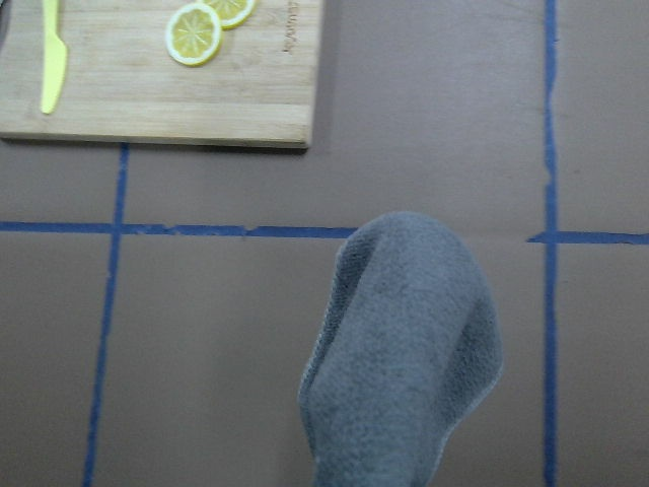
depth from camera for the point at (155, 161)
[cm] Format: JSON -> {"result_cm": 44.0}
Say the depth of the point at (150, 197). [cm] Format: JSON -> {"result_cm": 43.7}
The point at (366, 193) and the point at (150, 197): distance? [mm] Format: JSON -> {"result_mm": 201}
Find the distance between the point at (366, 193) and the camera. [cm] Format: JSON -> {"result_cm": 42.5}
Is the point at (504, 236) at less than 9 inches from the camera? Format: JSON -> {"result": false}
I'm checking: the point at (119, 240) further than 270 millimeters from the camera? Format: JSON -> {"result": true}
